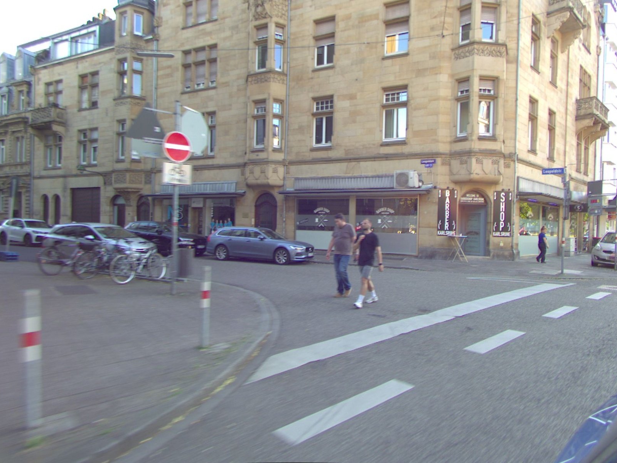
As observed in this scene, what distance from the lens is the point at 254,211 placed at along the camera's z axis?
832 inches

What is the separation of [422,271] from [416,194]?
15.3 feet

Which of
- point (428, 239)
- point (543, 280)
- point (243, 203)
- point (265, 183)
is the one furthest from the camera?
point (243, 203)

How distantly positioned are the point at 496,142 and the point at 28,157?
32567 millimetres

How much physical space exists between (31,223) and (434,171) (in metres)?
24.3

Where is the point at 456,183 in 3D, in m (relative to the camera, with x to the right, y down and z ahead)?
(6.66, -2.11, 17.55)

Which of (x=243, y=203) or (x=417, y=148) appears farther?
(x=243, y=203)

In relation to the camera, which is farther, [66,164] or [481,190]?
[66,164]

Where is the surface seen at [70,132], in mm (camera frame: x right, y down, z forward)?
(-17369, -6924, 27209)

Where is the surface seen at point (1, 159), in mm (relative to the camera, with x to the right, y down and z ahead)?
(-25997, -5839, 31405)

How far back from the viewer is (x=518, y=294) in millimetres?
8848

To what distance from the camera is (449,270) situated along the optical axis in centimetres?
1439

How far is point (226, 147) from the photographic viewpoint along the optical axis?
850 inches

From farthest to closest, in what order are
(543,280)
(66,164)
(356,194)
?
(66,164) > (356,194) > (543,280)

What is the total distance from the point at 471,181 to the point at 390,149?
148 inches

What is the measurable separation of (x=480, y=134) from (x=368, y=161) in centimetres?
482

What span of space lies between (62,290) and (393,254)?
13.6 metres

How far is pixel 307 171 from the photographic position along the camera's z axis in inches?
770

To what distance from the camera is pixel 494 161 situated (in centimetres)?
1649

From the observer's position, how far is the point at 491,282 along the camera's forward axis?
11.0 metres

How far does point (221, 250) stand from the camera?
16.4 m

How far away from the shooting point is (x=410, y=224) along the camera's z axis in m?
17.6

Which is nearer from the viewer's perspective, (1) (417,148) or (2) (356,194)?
(1) (417,148)
